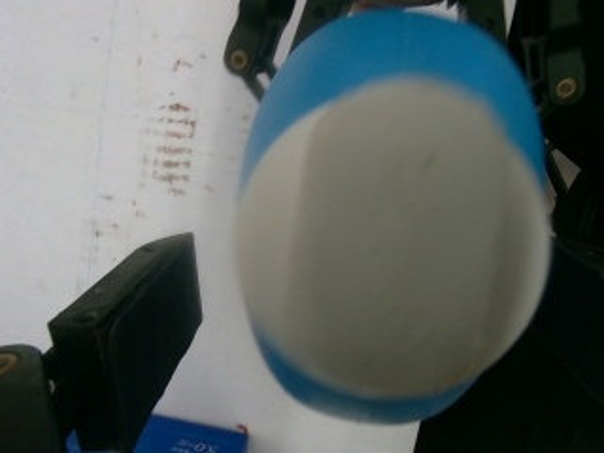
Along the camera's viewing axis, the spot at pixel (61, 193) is 14 inches out.
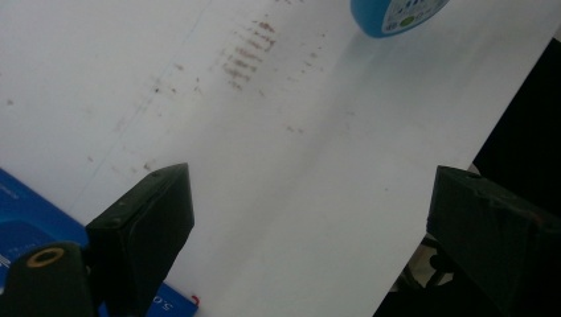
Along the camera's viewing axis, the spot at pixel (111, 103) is 11 inches out.
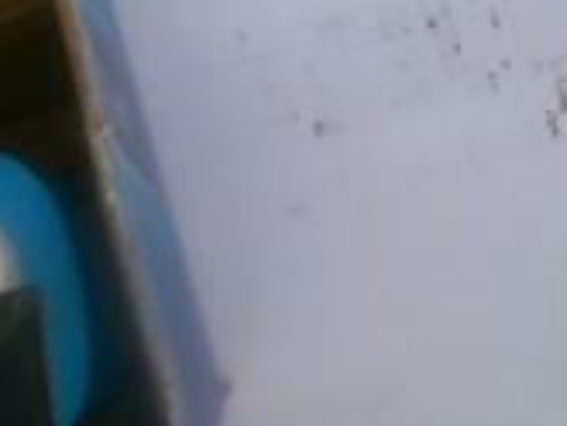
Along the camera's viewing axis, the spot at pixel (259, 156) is 15 inches out.
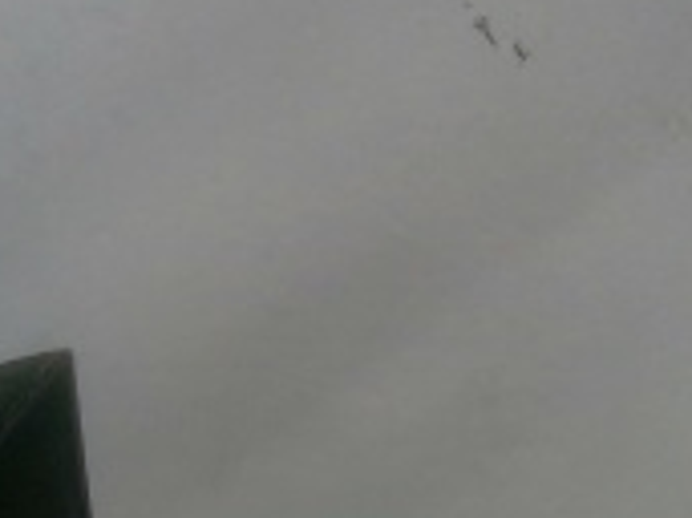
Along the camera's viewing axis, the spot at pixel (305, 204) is 8 inches out.
